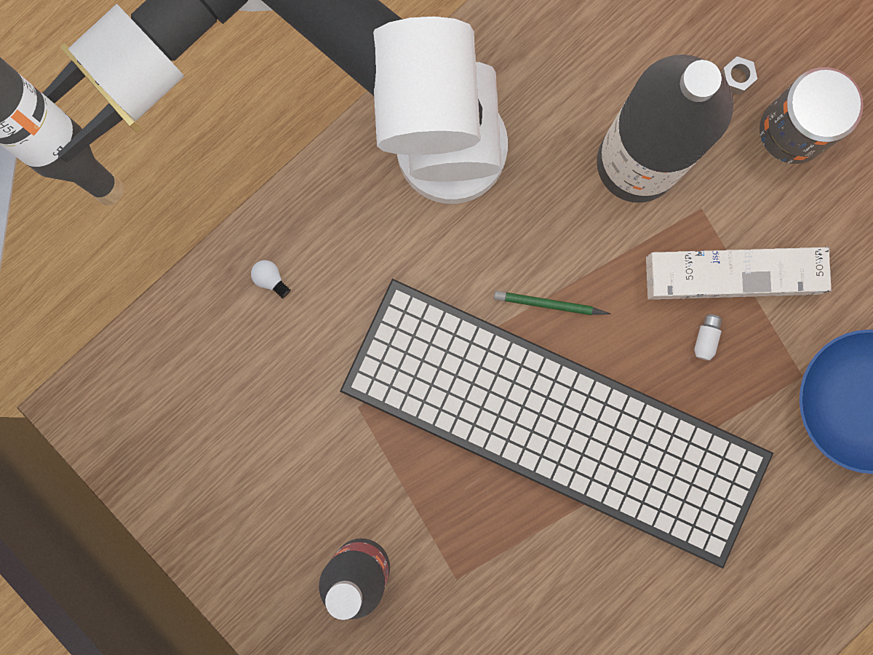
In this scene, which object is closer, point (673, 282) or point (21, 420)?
point (673, 282)

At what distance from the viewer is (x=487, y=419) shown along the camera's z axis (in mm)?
1229

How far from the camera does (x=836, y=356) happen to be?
123.8 cm

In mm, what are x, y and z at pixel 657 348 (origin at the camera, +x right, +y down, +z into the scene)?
(232, 23, 1251)

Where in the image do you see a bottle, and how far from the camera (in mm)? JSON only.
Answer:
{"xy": [46, 137], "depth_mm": 1077}

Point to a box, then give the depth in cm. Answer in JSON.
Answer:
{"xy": [738, 273], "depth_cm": 121.9}

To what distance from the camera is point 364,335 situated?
1.25 m

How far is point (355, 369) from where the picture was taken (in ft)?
4.06

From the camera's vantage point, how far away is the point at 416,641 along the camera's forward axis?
4.031ft

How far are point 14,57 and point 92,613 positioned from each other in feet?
4.59

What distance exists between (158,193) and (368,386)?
3.421 ft

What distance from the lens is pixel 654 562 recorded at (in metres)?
1.23

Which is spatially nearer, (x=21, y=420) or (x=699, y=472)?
(x=699, y=472)

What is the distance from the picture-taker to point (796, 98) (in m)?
1.16

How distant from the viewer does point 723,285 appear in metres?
1.22

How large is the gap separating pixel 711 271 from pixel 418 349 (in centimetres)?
31.1

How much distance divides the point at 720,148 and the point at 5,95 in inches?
28.14

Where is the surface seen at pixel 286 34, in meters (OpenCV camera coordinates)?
(-0.270, -0.529, 2.156)

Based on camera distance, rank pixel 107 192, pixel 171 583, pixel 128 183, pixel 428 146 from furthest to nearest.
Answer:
1. pixel 128 183
2. pixel 171 583
3. pixel 107 192
4. pixel 428 146
